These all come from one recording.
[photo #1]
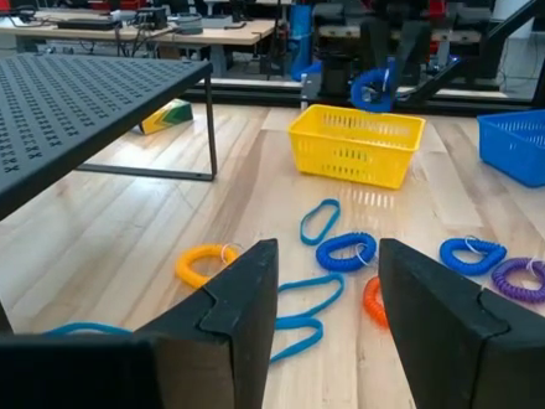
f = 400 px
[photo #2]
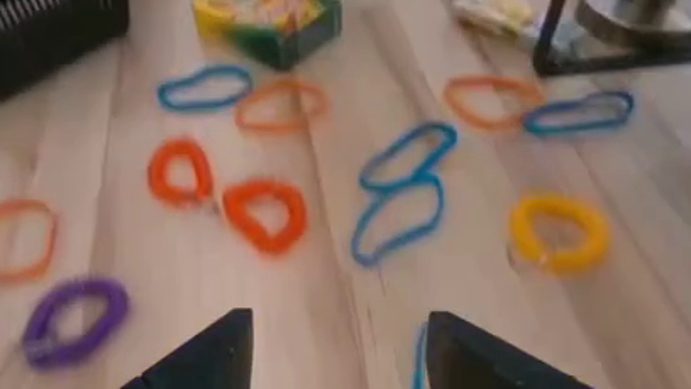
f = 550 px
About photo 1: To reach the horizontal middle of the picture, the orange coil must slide left.
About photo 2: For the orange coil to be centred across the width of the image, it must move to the right.
